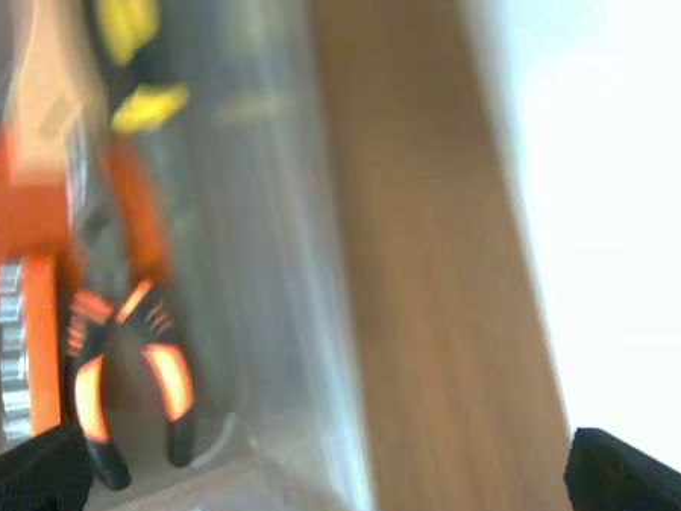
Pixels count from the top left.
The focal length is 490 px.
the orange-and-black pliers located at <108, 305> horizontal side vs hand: Left.
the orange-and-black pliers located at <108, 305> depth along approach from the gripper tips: 13 centimeters.
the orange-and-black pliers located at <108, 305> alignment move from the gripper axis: Left 10 centimeters / down 4 centimeters.
